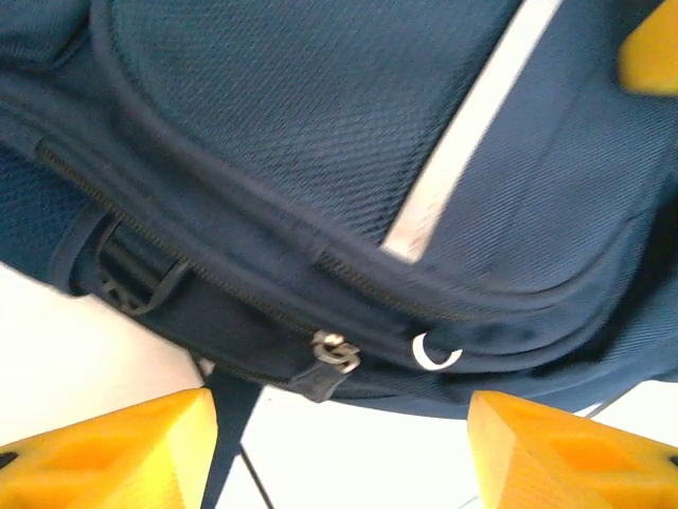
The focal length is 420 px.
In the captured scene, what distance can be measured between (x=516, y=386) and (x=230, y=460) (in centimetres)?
11.6

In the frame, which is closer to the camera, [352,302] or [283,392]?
[352,302]

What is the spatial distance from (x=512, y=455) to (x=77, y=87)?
0.445ft

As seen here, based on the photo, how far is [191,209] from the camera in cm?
10.8

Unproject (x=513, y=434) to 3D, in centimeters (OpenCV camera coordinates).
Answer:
(3.0, 3.1, 7.2)

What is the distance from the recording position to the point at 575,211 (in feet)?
0.383

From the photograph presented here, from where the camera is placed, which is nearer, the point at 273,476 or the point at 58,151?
the point at 58,151

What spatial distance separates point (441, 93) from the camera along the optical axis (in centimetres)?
10.9

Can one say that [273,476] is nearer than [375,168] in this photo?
No

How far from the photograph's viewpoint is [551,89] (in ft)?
0.387

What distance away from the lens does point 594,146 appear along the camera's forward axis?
12.1 cm

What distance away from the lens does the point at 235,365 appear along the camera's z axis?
149 millimetres

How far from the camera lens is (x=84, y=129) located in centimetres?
11.0

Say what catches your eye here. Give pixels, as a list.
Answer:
- small ring (435, 351)

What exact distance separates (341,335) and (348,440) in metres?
0.087

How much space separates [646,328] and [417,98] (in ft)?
0.340

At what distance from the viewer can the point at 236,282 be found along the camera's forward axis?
0.363ft

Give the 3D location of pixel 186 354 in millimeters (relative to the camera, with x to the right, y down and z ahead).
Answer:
(-66, 43, 184)
